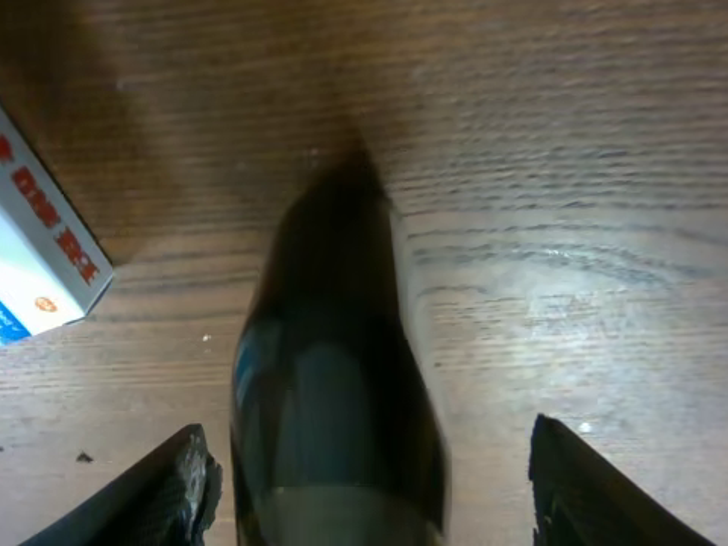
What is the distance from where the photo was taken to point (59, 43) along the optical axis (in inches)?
4.23

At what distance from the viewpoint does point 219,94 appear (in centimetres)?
11.4

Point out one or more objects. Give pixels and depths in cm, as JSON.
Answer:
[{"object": "dark bottle", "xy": [332, 364], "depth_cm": 7.5}]

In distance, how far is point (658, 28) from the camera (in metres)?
0.108

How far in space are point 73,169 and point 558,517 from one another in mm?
132

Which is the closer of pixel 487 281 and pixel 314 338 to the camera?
pixel 314 338

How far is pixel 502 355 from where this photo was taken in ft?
0.510

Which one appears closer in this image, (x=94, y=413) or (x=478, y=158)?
(x=478, y=158)

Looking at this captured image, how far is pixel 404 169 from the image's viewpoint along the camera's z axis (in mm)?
124

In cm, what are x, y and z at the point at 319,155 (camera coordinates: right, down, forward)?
(-1.1, -2.9, 12.2)

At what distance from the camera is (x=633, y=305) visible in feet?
0.478

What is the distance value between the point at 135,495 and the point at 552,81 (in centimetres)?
11.5

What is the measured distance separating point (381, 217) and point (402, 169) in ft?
0.044

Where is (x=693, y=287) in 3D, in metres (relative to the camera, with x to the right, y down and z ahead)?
(0.095, 0.004, 0.143)

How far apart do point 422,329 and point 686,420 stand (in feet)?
0.331

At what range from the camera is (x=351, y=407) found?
72 millimetres

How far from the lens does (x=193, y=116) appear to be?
116 millimetres

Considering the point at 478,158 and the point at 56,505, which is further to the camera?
the point at 56,505
